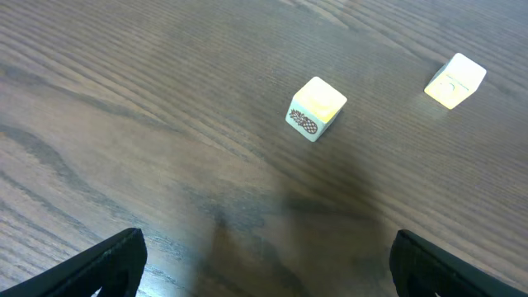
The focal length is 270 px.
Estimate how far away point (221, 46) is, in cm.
23.5
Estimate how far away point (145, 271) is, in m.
0.154
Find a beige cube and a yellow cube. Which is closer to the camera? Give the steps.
Beige cube: pixel (455, 80), depth ~ 21.9 cm
Yellow cube: pixel (316, 109), depth ~ 18.2 cm
Depths: 18.2 < 21.9
Closer: yellow cube
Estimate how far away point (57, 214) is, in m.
0.161
